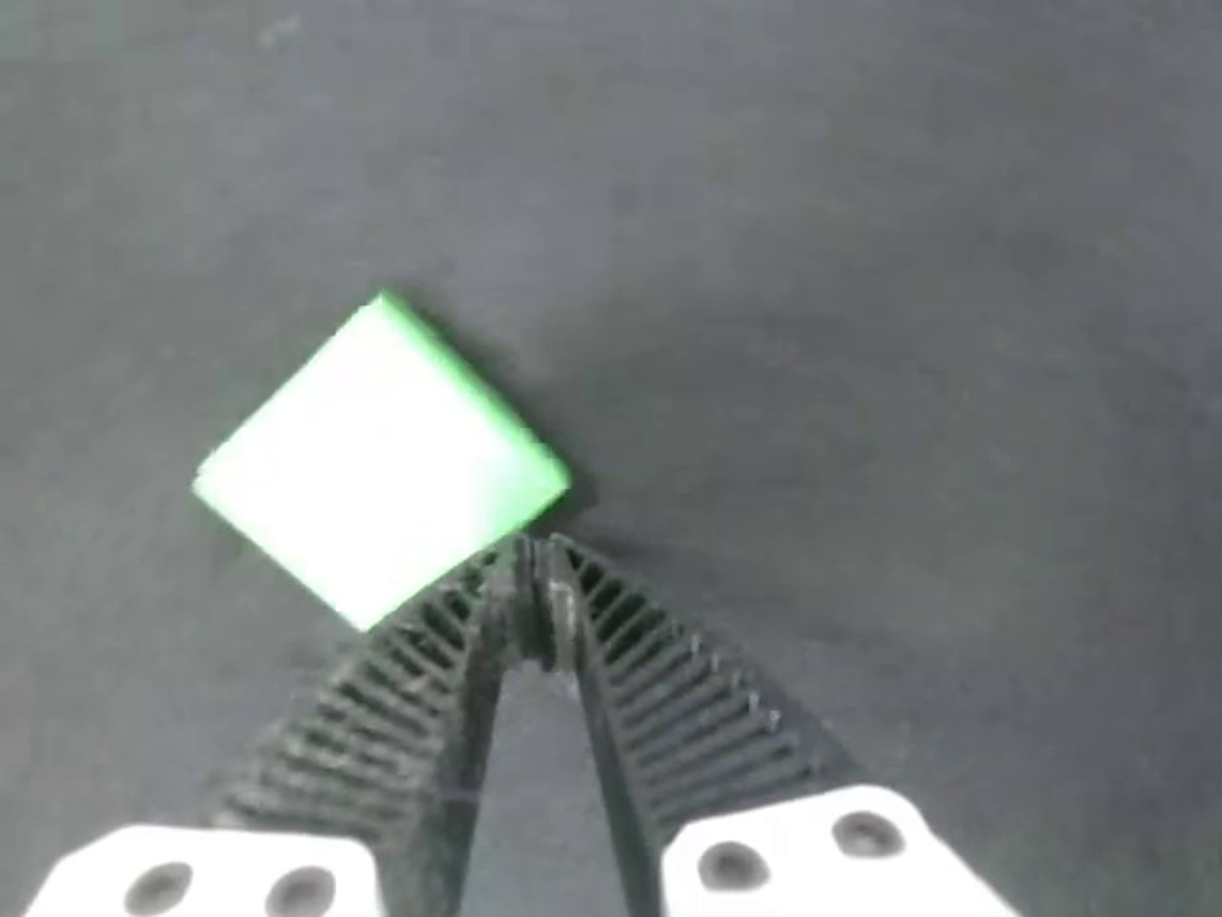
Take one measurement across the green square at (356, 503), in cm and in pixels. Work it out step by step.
Real span ≈ 3.9 cm
Endpoints: (287, 571), (483, 380)
Span in pixels = √((483 − 287)² + (571 − 380)²) = 274 px
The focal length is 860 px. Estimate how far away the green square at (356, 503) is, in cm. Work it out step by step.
Depth = focal length × real span / span in pixels = 860 × 3.9 / 274 = 12.2 cm
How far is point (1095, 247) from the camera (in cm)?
11.9
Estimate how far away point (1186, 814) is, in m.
0.14
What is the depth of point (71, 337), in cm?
12.1
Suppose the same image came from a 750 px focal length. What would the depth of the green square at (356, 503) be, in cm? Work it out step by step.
Depth = focal length × real span / span in pixels = 750 × 3.9 / 274 = 10.7 cm
